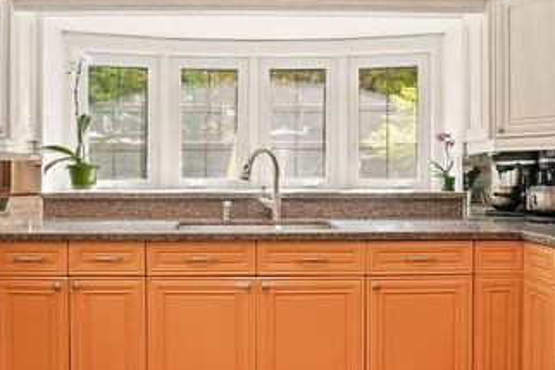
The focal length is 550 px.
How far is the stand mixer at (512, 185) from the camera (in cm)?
296.3
